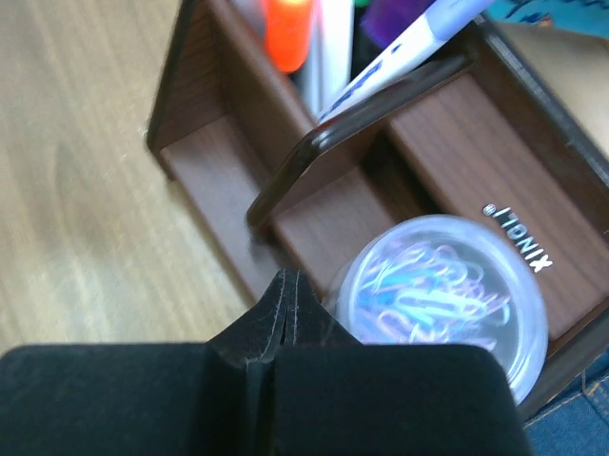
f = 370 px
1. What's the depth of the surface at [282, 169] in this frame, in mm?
135
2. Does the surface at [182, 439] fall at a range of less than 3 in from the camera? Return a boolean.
true
